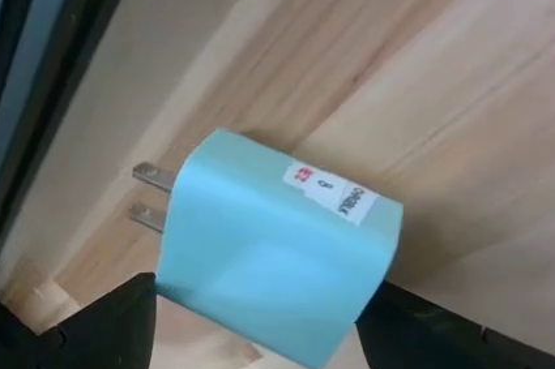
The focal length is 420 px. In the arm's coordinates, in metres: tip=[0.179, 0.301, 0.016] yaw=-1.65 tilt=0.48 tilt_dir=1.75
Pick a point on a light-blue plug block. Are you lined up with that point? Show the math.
Light-blue plug block: pixel (274, 245)
Going straight down, the gripper lands at: (258, 291)
Offset right in the image ≈ 0.008 m
Offset up in the image ≈ 0.024 m
Image right, in the arm's axes = (cos(yaw), sin(yaw)) = (cos(-1.65), sin(-1.65)) = (-0.079, -0.997)
Image up, in the arm's axes = (-sin(yaw), cos(yaw)) = (0.997, -0.079)
Move = offset right × image right + offset up × image up = 0.008 × (-0.079, -0.997) + 0.024 × (0.997, -0.079) = (0.023, -0.010) m
Goal = tip + move = (0.179, 0.301) + (0.023, -0.010) = (0.202, 0.291) m
Length of the move = √(0.023² + (-0.010)²) = 0.025 m
Lined up (within 0.02 m)? 0.025 ≥ 0.02, so no
